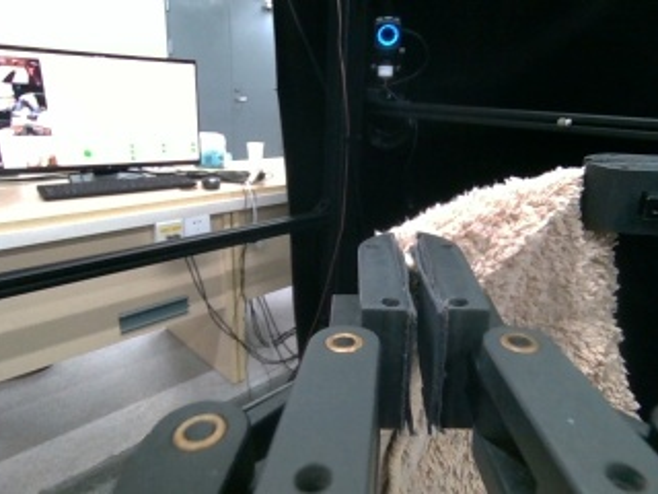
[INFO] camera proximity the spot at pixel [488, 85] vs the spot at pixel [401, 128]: the spot at pixel [488, 85]
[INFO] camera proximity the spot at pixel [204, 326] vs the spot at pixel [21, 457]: the spot at pixel [21, 457]
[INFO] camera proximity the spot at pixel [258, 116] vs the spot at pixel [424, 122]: the spot at pixel [424, 122]
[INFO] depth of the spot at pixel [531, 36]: 1.0m
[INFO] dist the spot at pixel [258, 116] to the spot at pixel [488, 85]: 4.3m
